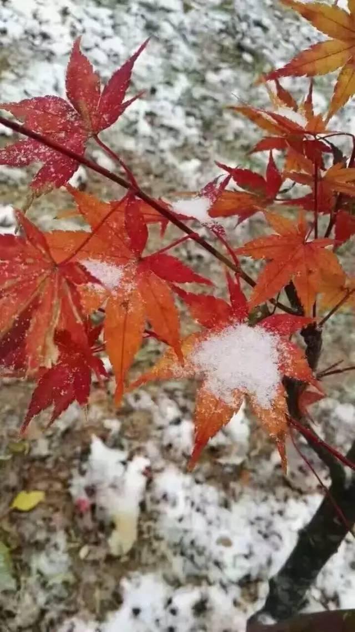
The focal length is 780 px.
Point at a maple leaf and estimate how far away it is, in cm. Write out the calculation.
Location: (130, 278)
Edge pixels: (94, 196), (181, 359)
Size in the image = sqrt((181 - 94)**2 + (359 - 196)**2) = 185 px
Actual size ~ 6.2 cm
Depth = focal length * actual size / size in the image = 780 * 6.2 / 185 = 26.1 cm
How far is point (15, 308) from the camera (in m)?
0.235
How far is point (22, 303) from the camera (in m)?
0.236
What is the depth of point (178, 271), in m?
0.261
